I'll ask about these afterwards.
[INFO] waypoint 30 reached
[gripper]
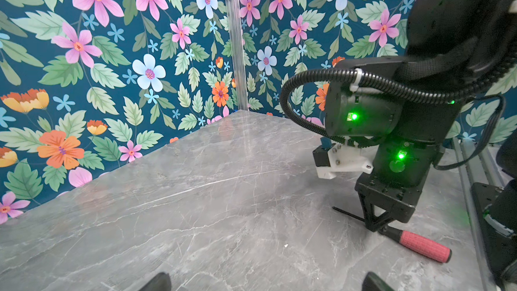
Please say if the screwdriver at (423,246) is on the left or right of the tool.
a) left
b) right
b
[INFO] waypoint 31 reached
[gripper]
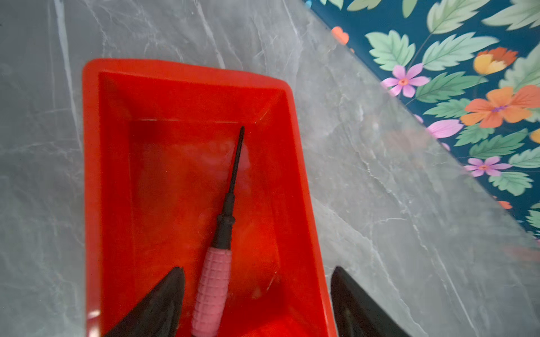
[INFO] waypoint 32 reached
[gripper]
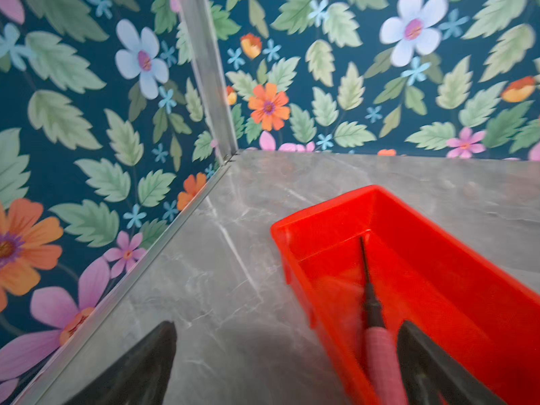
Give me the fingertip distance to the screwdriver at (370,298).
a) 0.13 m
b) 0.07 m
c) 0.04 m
a
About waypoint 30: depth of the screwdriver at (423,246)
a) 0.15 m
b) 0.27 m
b
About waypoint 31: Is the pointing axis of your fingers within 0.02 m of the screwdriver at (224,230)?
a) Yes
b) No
b
